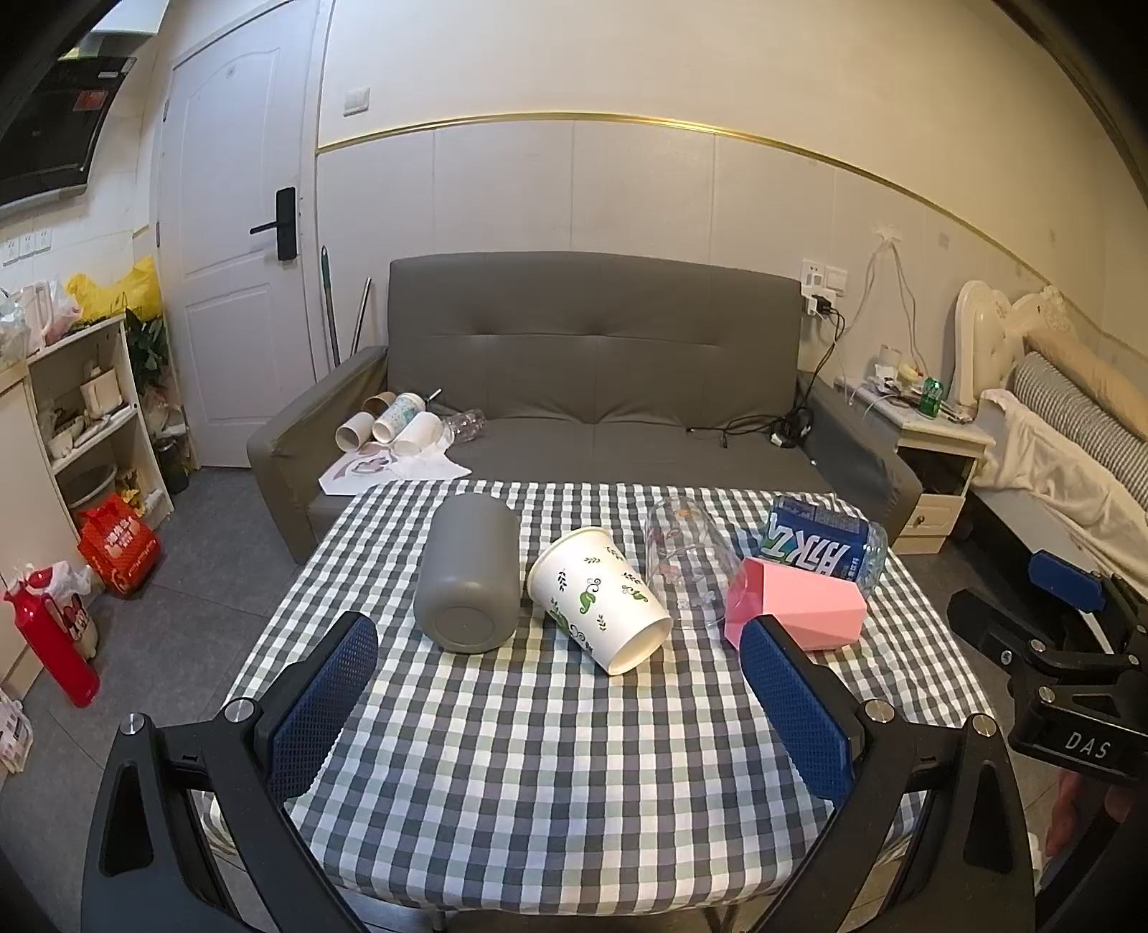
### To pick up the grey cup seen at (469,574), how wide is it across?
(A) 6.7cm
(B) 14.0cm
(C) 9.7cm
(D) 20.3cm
(A) 6.7cm

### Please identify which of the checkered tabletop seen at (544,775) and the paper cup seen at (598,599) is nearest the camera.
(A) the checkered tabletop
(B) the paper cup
(A) the checkered tabletop

